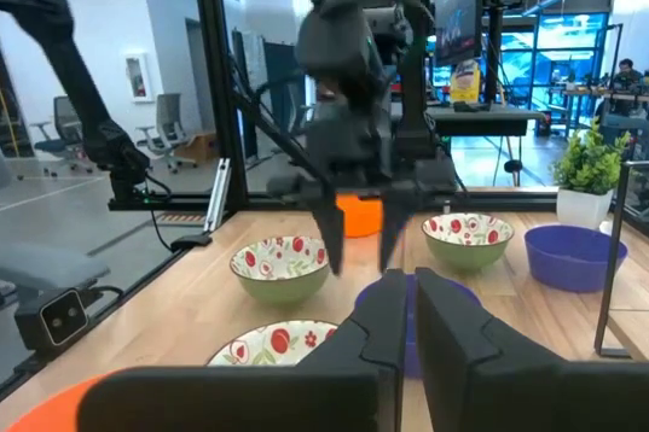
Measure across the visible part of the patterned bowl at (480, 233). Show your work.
True size ≈ 9.8 cm
Edges: (427, 241), (506, 241)
Size in pixels = 506 - 427 = 79 px
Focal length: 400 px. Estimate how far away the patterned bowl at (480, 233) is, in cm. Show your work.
Depth = focal length · true size / size in pixels = 400 · 9.8 / 79 = 49.6 cm
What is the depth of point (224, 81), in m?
0.69
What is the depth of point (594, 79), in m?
4.07
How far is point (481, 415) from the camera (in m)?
0.06
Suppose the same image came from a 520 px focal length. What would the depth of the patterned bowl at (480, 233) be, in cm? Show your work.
Depth = focal length · true size / size in pixels = 520 · 9.8 / 79 = 64.5 cm
